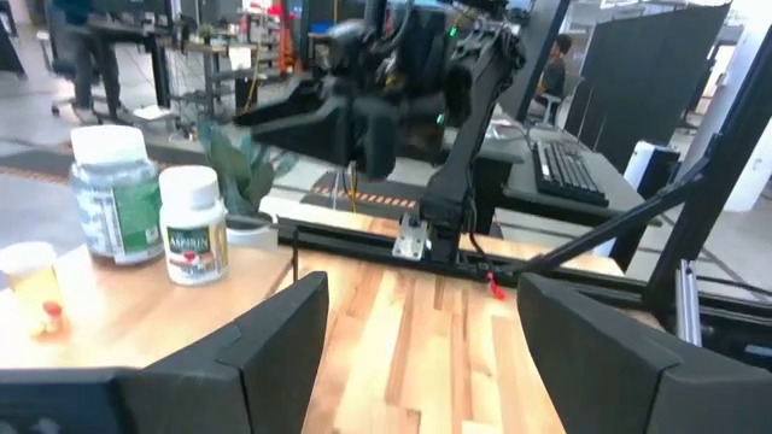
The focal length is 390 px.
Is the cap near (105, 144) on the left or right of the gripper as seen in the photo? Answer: The cap near (105, 144)? left.
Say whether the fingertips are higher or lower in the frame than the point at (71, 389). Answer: In the frame, the fingertips appear higher than the point at (71, 389).
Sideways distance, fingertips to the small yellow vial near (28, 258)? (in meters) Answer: Should be 0.244 m left.
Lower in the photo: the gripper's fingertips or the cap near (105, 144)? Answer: The gripper's fingertips are lower in the photo.
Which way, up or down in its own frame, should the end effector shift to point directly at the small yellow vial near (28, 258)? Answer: It's down.
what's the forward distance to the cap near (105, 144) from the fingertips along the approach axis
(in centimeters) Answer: Around 21.1 cm to go.
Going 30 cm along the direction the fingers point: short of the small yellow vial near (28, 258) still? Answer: Nope
